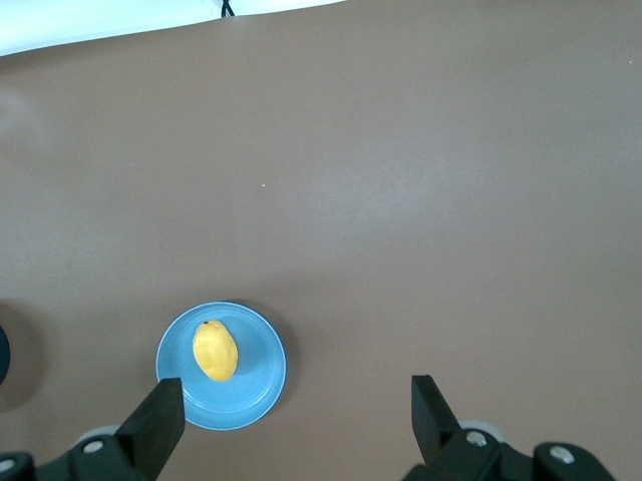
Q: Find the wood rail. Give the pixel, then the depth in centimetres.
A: not in the image
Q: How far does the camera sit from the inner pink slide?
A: inner pink slide not visible
